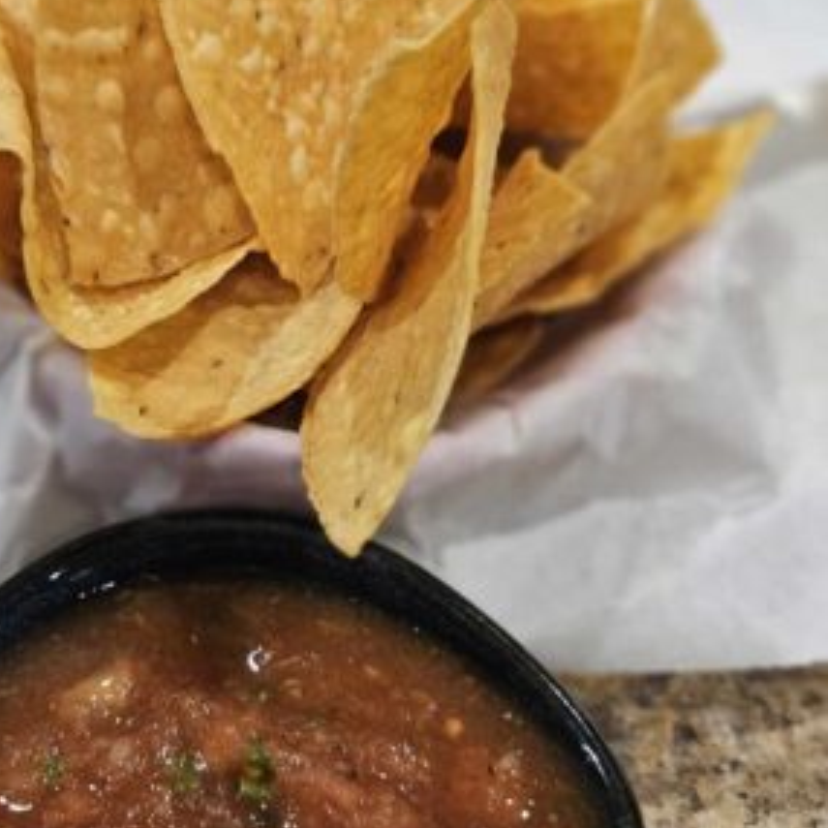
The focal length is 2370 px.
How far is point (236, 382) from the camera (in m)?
0.38
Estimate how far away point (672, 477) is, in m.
0.42
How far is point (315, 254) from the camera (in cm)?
38.4
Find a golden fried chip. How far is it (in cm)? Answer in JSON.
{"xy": [408, 329], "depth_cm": 36.6}
